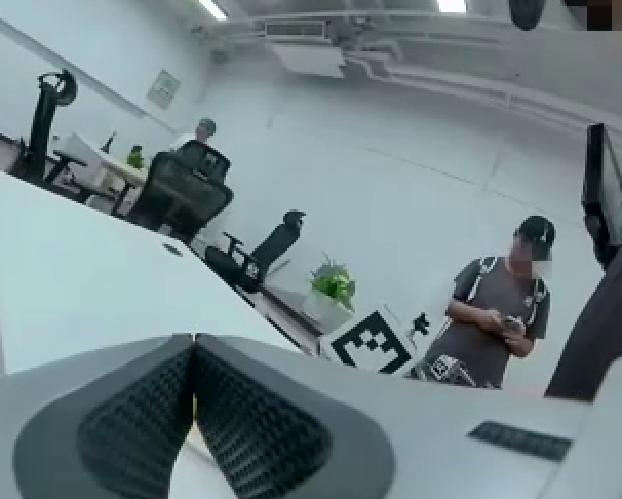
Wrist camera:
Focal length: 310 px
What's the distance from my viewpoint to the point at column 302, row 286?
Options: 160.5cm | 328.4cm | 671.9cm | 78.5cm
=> 328.4cm
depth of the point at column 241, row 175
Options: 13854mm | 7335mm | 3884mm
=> 3884mm
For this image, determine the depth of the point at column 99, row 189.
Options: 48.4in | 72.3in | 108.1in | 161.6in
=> 48.4in
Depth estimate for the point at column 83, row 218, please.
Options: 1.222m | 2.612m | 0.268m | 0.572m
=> 0.572m
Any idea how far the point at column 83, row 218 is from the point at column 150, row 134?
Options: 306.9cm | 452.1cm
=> 452.1cm
